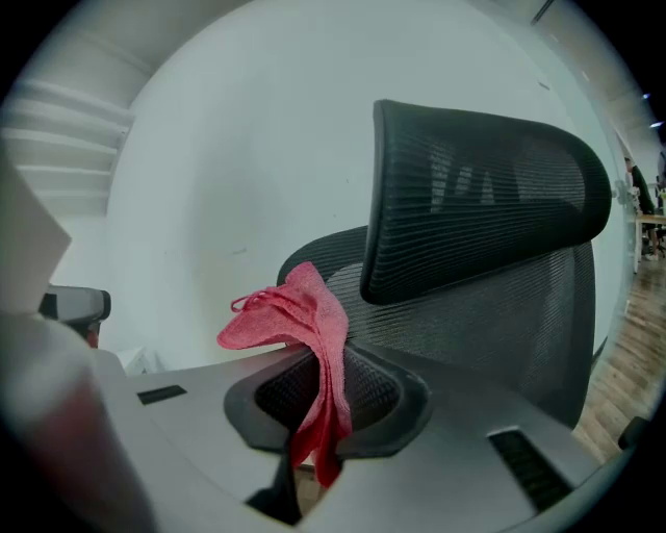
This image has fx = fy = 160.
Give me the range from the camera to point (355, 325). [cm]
14.9 cm
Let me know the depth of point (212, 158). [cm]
25.1 cm
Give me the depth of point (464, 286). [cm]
12.4 cm
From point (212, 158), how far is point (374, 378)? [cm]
44.0 cm
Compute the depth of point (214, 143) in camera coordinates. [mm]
245 mm
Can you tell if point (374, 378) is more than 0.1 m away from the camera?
No
